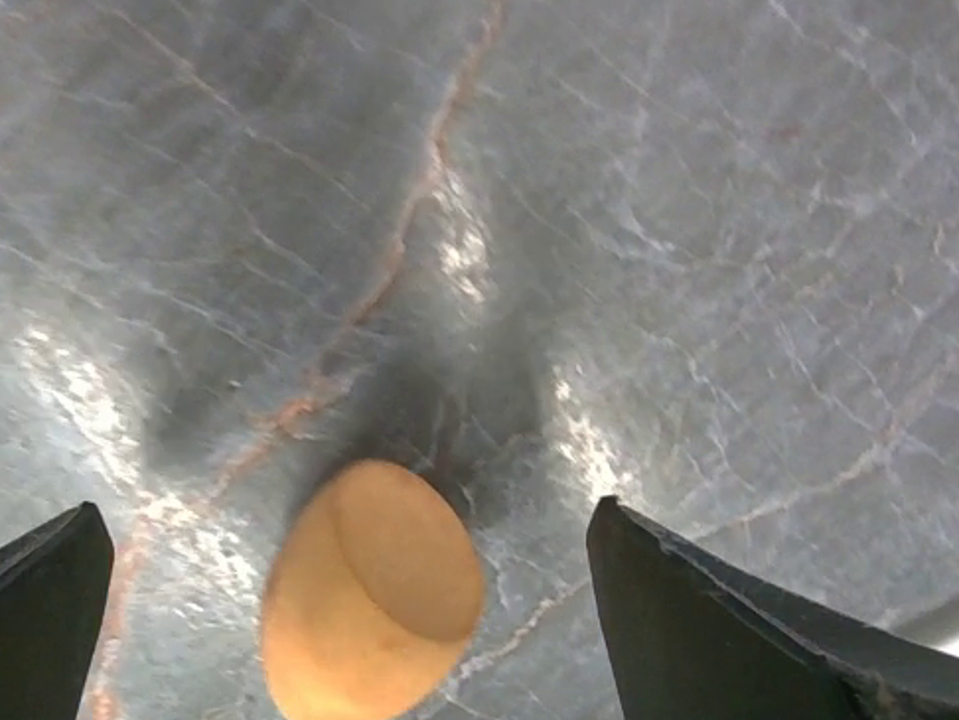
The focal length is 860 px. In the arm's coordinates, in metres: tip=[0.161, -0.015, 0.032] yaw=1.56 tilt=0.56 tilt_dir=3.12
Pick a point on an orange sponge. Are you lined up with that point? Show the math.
Orange sponge: at (371, 596)
Spot straight below the gripper: (348, 508)
Gap right in the image ≈ 0.004 m
Gap up in the image ≈ -0.010 m
Image right, in the arm's axes = (cos(yaw), sin(yaw)) = (cos(1.56), sin(1.56)) = (0.011, 1.000)
Image up, in the arm's axes = (-sin(yaw), cos(yaw)) = (-1.000, 0.011)
Move = gap right * image right + gap up * image up = 0.004 * (0.011, 1.000) + (-0.010) * (-1.000, 0.011) = (0.010, 0.004) m
New position = tip + move = (0.161, -0.015) + (0.010, 0.004) = (0.171, -0.011) m
Length of the move = sqrt(0.010^2 + 0.004^2) = 0.011 m
Lined up (within 0.02 m)? 0.011 < 0.02, so yes
